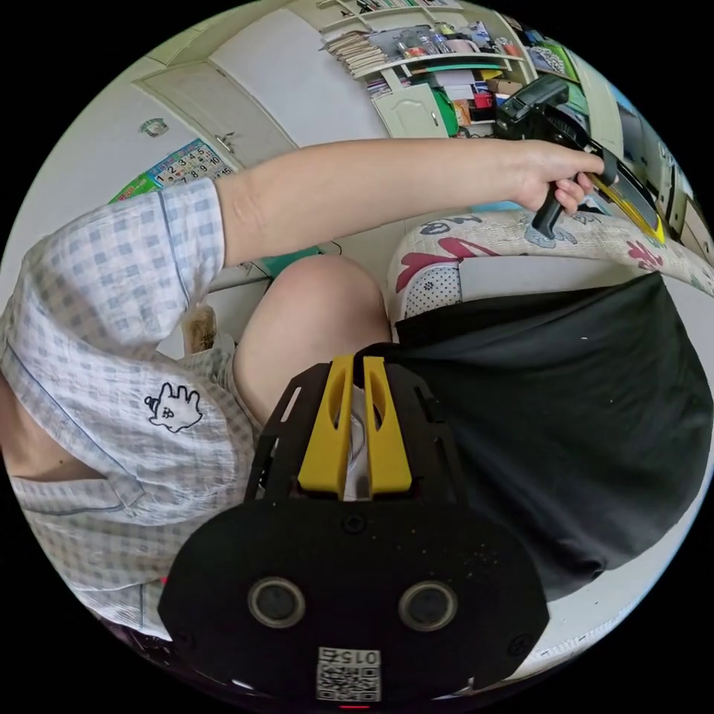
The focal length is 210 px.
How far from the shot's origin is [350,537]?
4.1 cm
